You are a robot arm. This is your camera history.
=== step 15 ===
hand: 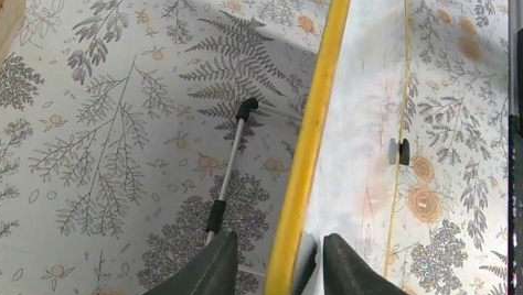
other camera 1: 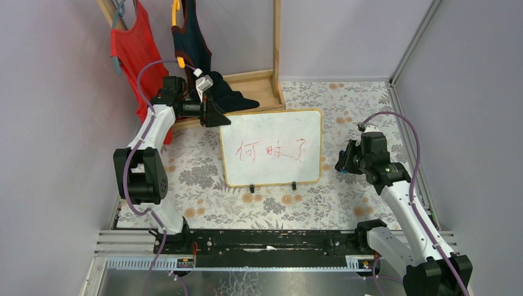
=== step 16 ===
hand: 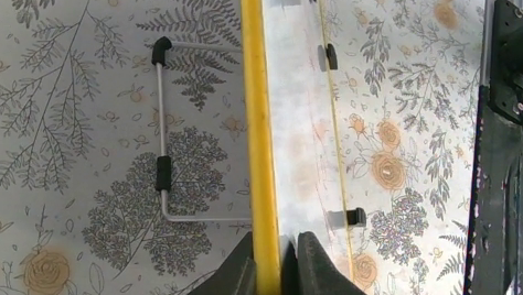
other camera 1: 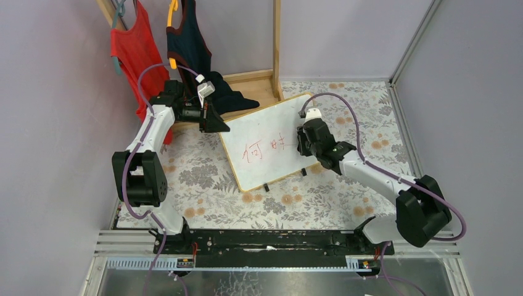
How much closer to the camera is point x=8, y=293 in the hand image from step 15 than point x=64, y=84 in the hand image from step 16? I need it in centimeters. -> 5.7 centimeters
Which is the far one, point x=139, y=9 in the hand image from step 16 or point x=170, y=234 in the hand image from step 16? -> point x=139, y=9 in the hand image from step 16
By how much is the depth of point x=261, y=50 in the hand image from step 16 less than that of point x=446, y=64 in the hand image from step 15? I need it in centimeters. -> 44.2 centimeters
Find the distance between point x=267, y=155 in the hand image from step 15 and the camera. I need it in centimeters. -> 42.1 centimeters
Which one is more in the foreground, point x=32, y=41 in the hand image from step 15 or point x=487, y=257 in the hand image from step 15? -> point x=32, y=41 in the hand image from step 15
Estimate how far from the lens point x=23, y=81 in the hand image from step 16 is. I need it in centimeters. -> 34.8 centimeters
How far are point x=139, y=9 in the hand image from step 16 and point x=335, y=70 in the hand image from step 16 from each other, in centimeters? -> 19.4 centimeters
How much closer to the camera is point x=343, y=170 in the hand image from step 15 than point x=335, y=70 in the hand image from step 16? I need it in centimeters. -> 30.5 centimeters
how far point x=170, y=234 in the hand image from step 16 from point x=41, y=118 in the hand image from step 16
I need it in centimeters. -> 12.2 centimeters
